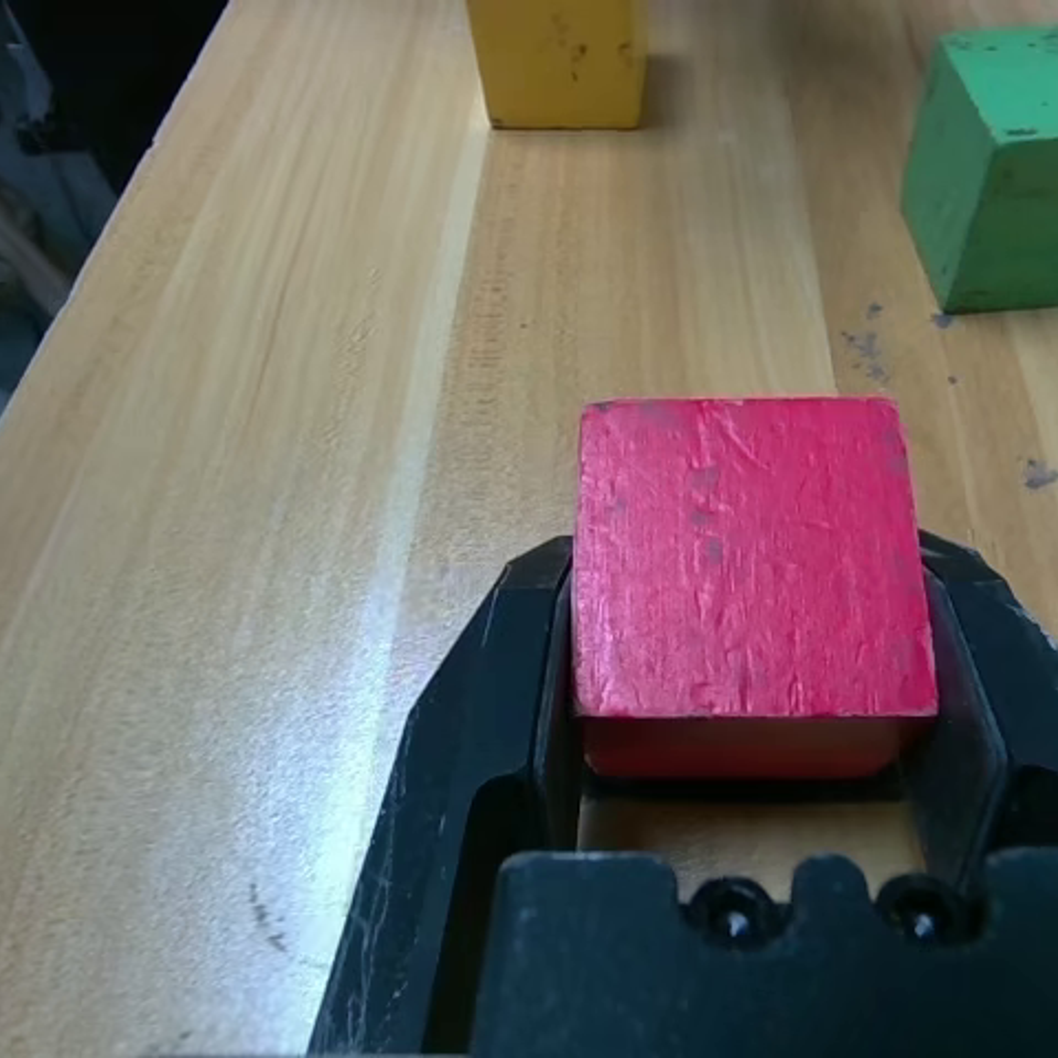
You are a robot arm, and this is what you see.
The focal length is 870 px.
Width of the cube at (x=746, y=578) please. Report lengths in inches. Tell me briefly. The cube at (x=746, y=578) has a width of 1.7 in.
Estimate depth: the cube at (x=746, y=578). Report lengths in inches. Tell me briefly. The distance between the lens and the cube at (x=746, y=578) is 4.2 in.
